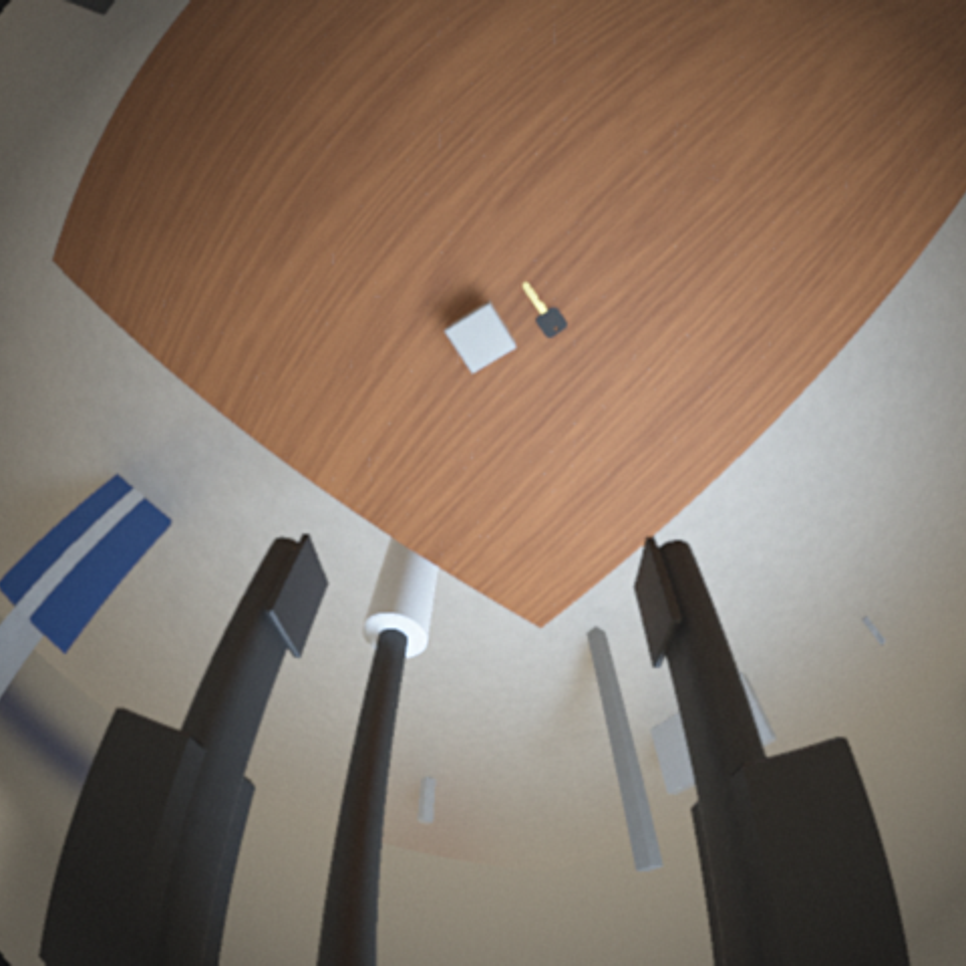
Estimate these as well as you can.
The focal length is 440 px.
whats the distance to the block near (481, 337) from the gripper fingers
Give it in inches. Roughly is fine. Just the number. 12
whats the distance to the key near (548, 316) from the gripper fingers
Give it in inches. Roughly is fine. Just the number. 13
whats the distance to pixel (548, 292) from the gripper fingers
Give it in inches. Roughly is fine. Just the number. 13
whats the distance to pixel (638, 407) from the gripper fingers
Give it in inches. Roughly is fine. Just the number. 15
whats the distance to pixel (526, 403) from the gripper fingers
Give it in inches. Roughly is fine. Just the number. 14
